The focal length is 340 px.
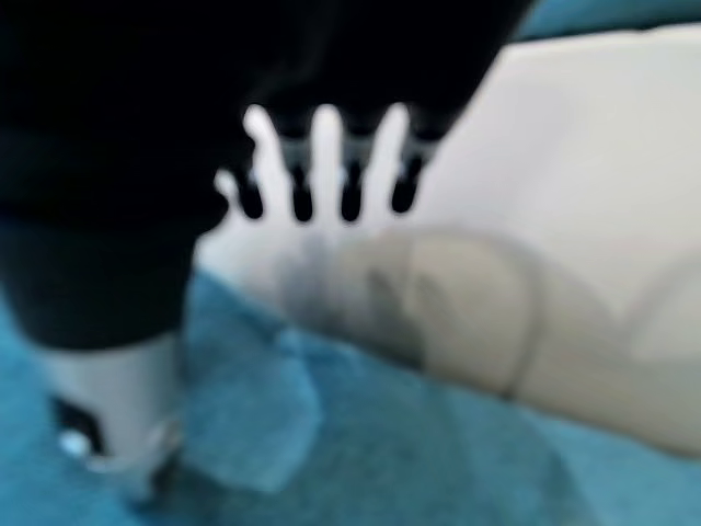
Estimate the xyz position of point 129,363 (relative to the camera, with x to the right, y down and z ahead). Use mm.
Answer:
(-64, 26, 109)

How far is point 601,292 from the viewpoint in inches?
9.49

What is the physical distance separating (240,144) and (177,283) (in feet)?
0.149

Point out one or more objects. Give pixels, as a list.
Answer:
- sofa (570,219)

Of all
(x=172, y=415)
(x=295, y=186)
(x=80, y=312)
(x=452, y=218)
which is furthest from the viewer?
(x=452, y=218)

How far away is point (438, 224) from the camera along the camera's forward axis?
298mm

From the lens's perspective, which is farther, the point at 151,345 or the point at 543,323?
the point at 543,323

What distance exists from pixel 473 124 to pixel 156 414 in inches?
10.66

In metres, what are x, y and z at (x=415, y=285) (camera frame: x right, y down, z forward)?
(0.078, 0.005, 0.329)

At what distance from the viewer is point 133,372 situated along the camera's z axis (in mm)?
111

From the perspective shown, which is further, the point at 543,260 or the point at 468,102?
the point at 543,260

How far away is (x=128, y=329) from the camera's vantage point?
10.3 cm

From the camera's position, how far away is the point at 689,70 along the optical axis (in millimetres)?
189

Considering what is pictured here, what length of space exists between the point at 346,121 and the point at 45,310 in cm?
12.8

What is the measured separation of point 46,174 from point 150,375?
0.069 metres

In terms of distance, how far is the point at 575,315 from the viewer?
0.832ft

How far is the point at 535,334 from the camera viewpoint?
0.273 meters

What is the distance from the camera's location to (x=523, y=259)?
0.264 metres
